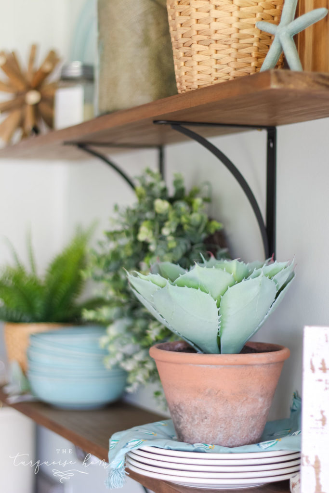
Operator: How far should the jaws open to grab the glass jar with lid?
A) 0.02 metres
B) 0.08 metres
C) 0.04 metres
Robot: B
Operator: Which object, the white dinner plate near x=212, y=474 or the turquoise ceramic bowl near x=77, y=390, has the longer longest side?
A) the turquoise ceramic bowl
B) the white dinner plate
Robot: B
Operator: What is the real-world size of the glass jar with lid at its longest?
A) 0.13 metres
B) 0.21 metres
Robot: A
